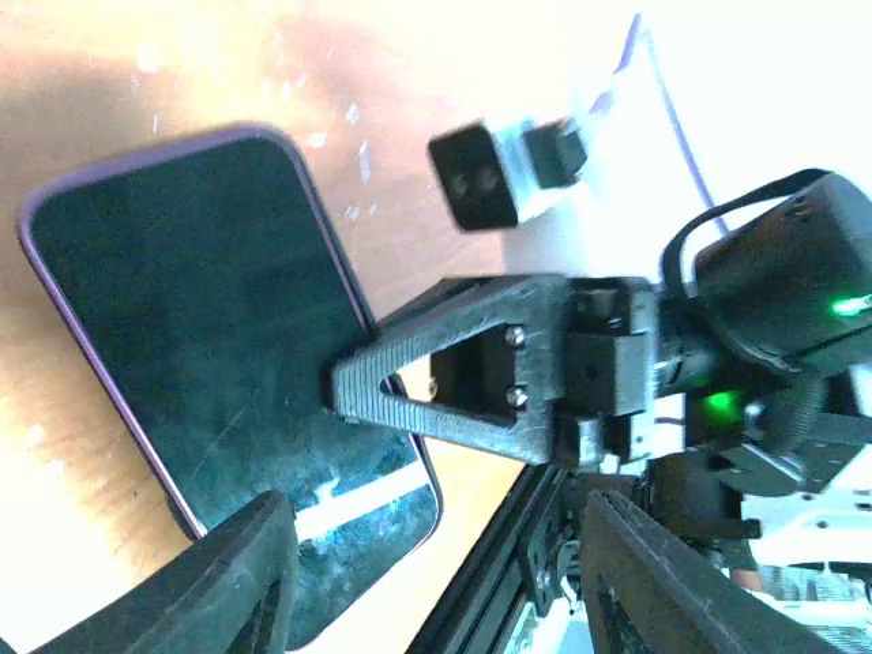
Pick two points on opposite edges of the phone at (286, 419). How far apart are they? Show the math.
True size: about 14.1 cm
Edge pixels: (133, 154), (378, 577)
Size in the image = sqrt((378 - 133)^2 + (577 - 154)^2) = 489 px
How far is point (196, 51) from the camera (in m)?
0.19
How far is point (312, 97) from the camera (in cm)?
24.2
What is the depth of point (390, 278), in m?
0.28
